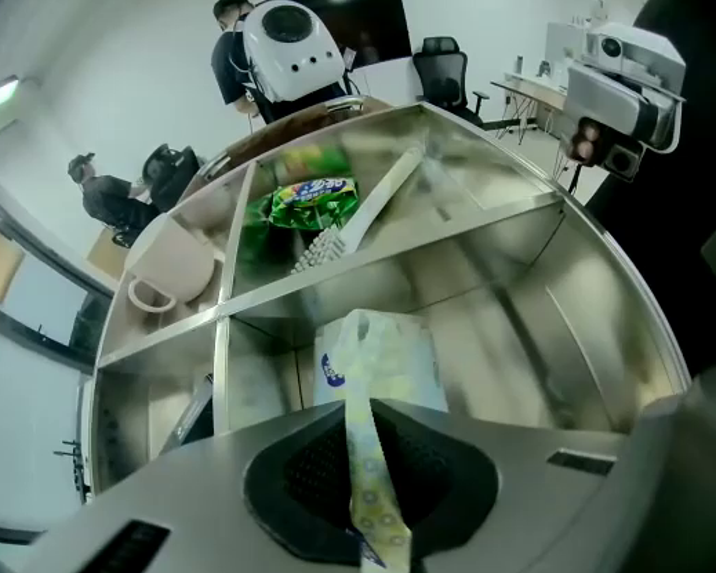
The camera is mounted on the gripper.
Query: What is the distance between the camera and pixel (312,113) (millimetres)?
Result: 449 mm.
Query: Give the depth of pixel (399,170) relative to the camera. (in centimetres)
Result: 24 cm.
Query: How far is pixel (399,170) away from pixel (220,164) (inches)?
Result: 18 in.
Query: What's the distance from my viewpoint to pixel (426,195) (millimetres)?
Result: 238 mm.
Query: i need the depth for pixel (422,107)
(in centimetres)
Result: 22 cm.
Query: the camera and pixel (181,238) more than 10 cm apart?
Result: Yes.
